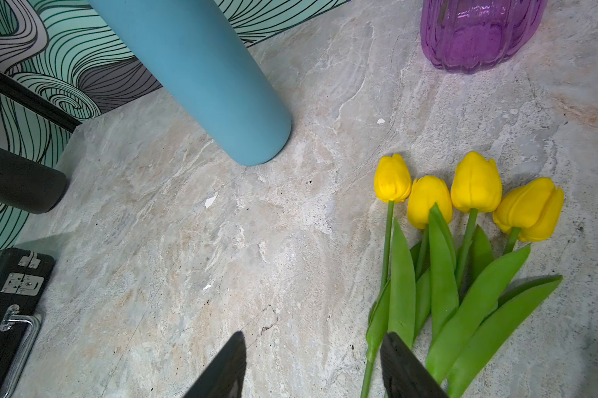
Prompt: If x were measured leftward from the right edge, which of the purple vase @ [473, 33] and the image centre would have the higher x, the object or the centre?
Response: the centre

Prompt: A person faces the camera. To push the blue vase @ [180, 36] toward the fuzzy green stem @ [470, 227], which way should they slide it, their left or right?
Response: left

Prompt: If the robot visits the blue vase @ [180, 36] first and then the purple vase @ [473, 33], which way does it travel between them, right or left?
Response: right

